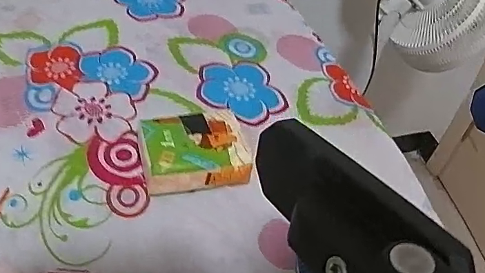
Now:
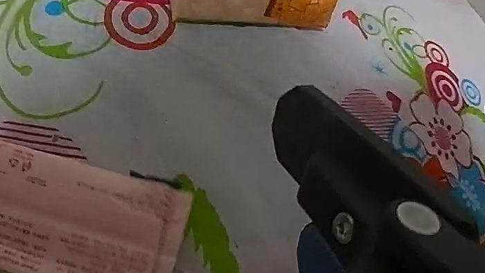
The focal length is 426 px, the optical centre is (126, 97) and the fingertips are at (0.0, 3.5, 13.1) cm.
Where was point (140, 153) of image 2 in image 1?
out of view
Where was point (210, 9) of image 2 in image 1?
[170, 187]
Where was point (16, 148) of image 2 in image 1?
out of view
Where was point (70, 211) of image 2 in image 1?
out of view
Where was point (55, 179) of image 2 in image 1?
out of view
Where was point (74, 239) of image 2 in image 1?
out of view
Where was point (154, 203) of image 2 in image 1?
out of view
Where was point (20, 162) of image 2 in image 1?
out of view
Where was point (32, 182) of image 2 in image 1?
out of view
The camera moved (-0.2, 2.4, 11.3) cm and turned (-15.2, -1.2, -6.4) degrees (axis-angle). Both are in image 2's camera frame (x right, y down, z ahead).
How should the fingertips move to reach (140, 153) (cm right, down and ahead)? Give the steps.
Same point in image 1: out of view, so can't triangulate
Depth ≈ 14.0 cm
Right of the camera = (x − centre x) × depth / focal length = (140 − 126) × 14.0 / 426 = 0.5 cm
Down from the camera = (y − centre y) × depth / focal length = (153 − 97) × 14.0 / 426 = 1.8 cm
From the fingertips = (right, down, depth) − fingertips = (0.5, 1.8, 14.0) − (0.0, 3.5, 13.1) = (0.5, -1.7, 0.9) cm
If I closed now, would that point be between the fingertips? maybe
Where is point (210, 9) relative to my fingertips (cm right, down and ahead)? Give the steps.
Same point in image 1: (170, 187)
Lens distortion: too large to triangulate
Depth ≈ 16.5 cm
Right of the camera ≈ 3.4 cm
Down from the camera ≈ -3.5 cm
From the fingertips = (right, down, depth) − fingertips = (3.4, -3.5, 16.5) − (0.0, 3.5, 13.1) = (3.4, -7.0, 3.4) cm
If I closed now, would that point be between the fingertips? no
